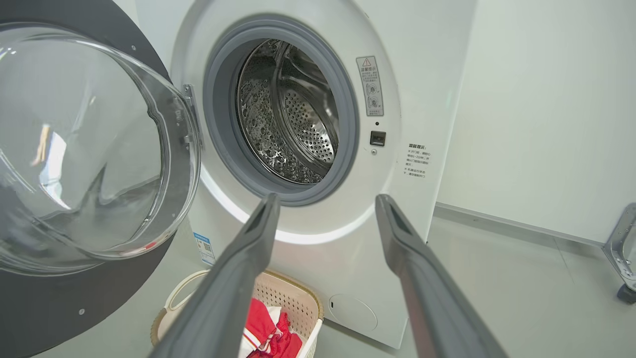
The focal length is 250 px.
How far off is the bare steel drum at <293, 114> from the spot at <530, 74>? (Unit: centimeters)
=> 68.9 cm.
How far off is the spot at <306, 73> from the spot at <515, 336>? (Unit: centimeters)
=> 87.1 cm.
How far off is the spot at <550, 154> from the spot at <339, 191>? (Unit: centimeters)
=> 72.3 cm.
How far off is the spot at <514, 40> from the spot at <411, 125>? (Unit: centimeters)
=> 61.8 cm.
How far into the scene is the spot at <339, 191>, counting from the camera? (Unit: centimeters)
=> 41.6 cm.
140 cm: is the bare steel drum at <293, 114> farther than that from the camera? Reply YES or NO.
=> NO.
